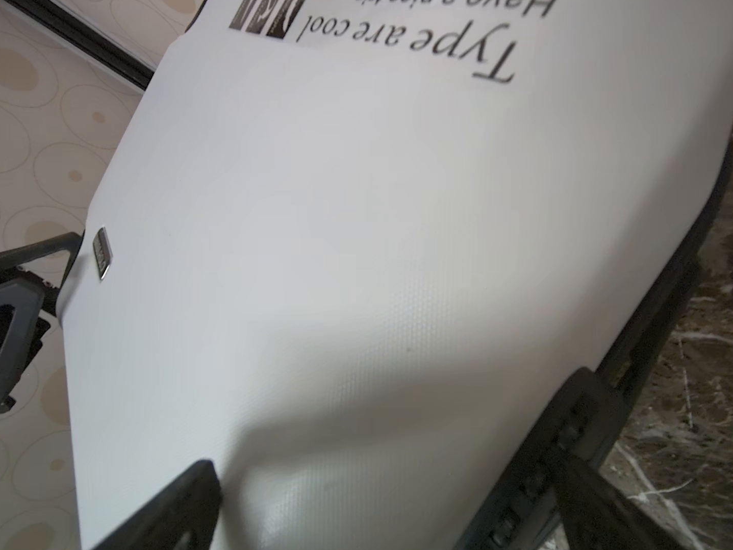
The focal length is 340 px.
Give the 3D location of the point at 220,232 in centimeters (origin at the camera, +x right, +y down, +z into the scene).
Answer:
(-5.5, -1.5, 13.5)

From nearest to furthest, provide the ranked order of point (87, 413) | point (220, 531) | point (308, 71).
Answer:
point (220, 531)
point (308, 71)
point (87, 413)

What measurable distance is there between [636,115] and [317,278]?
0.279 feet

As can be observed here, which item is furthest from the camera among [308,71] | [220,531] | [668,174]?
[308,71]

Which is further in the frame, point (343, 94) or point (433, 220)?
point (343, 94)

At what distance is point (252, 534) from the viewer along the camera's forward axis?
3.55 inches

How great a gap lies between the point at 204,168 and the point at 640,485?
0.948 ft

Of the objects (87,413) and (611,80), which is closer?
(611,80)

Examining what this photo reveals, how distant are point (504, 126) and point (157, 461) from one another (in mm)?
148

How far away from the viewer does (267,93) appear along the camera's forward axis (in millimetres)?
146

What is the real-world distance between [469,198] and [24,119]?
79.8 cm

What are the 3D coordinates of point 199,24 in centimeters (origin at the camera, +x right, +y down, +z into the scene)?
(-11.3, -15.9, 24.3)

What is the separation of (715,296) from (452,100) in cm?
22.4

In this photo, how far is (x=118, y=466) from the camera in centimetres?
14.5

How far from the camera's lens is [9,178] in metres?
0.58

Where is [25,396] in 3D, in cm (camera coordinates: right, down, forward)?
(-54.5, 18.2, 58.2)

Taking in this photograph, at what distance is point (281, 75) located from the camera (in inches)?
5.63

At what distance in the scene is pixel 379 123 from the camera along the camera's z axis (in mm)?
100

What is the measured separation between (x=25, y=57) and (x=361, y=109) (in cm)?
78.7

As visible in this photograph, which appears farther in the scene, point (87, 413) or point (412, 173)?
point (87, 413)

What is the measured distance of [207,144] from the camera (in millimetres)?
169

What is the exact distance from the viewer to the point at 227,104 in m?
0.17

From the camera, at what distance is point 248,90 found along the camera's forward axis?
15.8 centimetres
